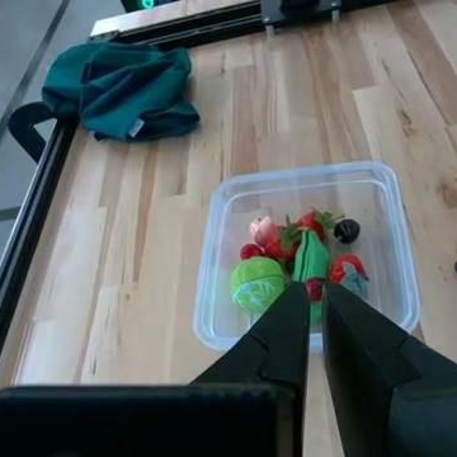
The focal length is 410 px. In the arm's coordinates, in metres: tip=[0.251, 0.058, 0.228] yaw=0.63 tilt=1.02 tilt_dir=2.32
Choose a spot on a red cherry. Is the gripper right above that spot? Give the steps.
Red cherry: pixel (250, 251)
Going straight down, the gripper lands at: (364, 454)
Error right in the image ≈ -0.087 m
Error up in the image ≈ 0.173 m
Image right, in the arm's axes = (cos(yaw), sin(yaw)) = (cos(0.63), sin(0.63)) = (0.808, 0.589)
Image up, in the arm's axes = (-sin(yaw), cos(yaw)) = (-0.589, 0.808)
Move = error right × image right + error up × image up = -0.087 × (0.808, 0.589) + 0.173 × (-0.589, 0.808) = (-0.172, 0.089) m
Target = tip + move = (0.251, 0.058) + (-0.172, 0.089) = (0.079, 0.147) m
Distance to move = √((-0.172)² + 0.089²) = 0.194 m
Lined up (within 0.02 m)? 0.194 ≥ 0.02, so no
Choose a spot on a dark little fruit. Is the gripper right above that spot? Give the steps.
Dark little fruit: pixel (347, 229)
Going straight down, the gripper lands at: (364, 454)
Error right in the image ≈ 0.006 m (measured in the arm's xy plane; from this camera angle, the point appears left of the landing spot)
Error up in the image ≈ 0.189 m
Image right, in the arm's axes = (cos(yaw), sin(yaw)) = (cos(0.63), sin(0.63)) = (0.808, 0.589)
Image up, in the arm's axes = (-sin(yaw), cos(yaw)) = (-0.589, 0.808)
Move = error right × image right + error up × image up = 0.006 × (0.808, 0.589) + 0.189 × (-0.589, 0.808) = (-0.106, 0.156) m
Target = tip + move = (0.251, 0.058) + (-0.106, 0.156) = (0.145, 0.214) m
Distance to move = √((-0.106)² + 0.156²) = 0.189 m
Lined up (within 0.02 m)? 0.189 ≥ 0.02, so no
